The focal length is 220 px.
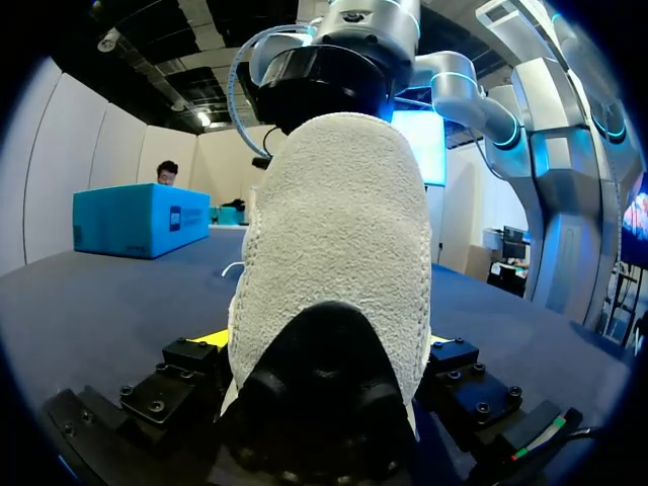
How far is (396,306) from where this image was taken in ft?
0.185

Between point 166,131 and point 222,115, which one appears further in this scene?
point 222,115

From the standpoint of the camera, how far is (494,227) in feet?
7.240

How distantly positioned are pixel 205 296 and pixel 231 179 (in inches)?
96.36

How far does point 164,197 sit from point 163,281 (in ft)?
0.687

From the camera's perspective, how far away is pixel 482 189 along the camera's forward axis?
7.822 ft

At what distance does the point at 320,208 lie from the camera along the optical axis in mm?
62

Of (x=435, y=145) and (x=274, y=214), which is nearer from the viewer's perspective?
(x=274, y=214)

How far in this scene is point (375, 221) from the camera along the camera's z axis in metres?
0.062

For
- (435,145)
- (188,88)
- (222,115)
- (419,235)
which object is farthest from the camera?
(222,115)

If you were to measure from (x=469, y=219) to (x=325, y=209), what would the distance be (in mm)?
3256

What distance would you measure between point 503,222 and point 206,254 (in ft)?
10.283

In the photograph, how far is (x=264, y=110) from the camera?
10.2cm

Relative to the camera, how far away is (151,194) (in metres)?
0.285

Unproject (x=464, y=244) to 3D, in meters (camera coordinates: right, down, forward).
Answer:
(2.013, -0.052, 2.558)

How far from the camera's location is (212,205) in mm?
2341

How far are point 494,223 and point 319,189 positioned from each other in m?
3.201

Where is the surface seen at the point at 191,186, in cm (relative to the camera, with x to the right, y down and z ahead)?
(-169.2, -79.8, 233.5)

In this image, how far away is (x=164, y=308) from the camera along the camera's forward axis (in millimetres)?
162

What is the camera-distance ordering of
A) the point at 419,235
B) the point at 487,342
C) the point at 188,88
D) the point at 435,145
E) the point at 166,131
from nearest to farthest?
the point at 419,235 < the point at 487,342 < the point at 435,145 < the point at 166,131 < the point at 188,88

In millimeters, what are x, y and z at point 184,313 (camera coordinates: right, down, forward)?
(-128, 61, 164)

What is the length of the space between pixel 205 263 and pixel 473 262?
3.173 m
